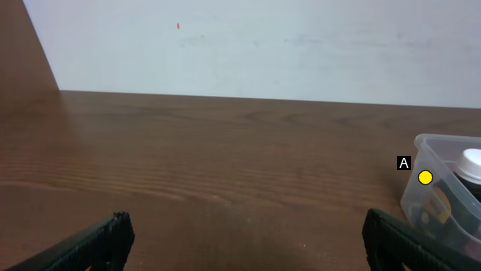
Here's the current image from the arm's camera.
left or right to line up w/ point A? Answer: right
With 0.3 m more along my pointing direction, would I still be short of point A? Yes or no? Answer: no
